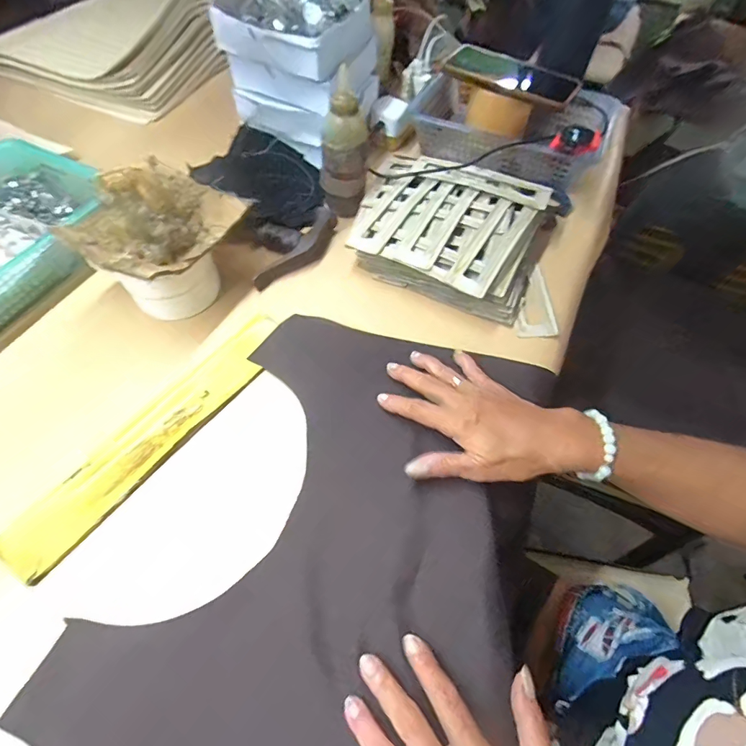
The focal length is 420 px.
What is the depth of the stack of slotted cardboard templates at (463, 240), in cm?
46.2
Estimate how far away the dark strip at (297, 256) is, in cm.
45.8
